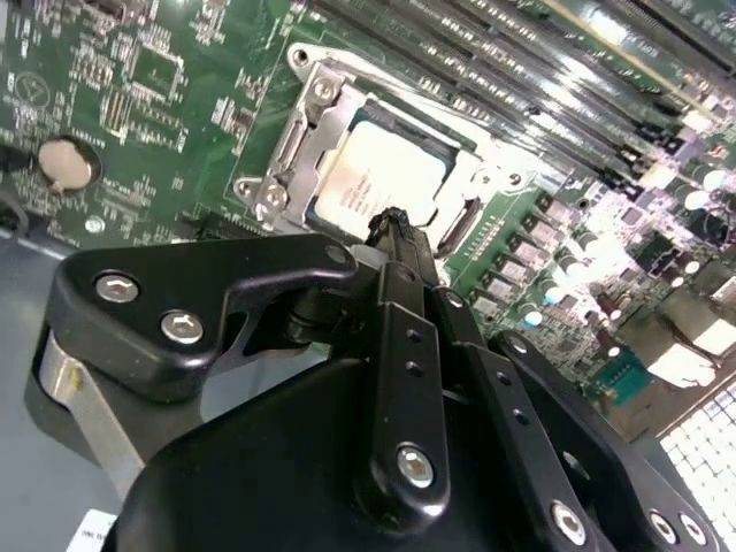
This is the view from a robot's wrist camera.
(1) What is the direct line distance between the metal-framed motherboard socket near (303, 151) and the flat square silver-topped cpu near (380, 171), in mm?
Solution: 30
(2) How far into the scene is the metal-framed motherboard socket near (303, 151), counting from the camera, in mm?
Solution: 174
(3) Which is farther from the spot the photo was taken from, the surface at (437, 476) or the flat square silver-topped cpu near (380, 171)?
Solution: flat square silver-topped cpu near (380, 171)
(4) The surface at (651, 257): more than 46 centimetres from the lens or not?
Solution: no
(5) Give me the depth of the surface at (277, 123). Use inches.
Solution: 6.9
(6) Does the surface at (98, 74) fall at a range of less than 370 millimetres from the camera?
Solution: yes
